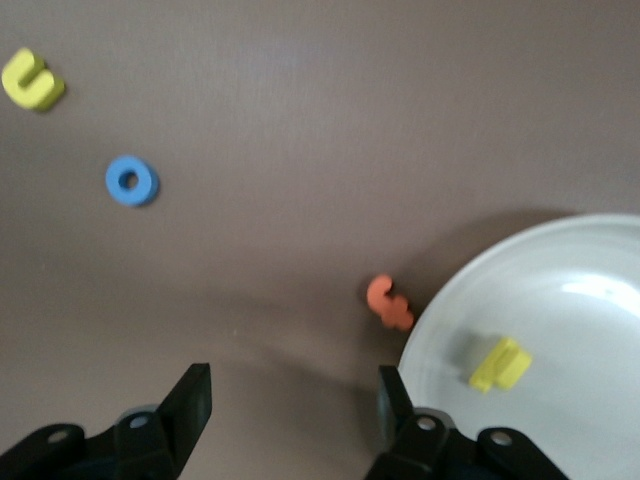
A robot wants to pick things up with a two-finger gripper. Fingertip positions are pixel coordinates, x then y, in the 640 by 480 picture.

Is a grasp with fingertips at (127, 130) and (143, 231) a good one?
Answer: Yes

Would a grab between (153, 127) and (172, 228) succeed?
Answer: No

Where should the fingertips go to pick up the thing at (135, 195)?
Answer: [[134, 223], [135, 137]]

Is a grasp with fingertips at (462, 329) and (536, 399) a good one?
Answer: Yes

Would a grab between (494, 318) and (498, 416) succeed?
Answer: No

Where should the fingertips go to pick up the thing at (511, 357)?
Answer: [[468, 346], [529, 385]]

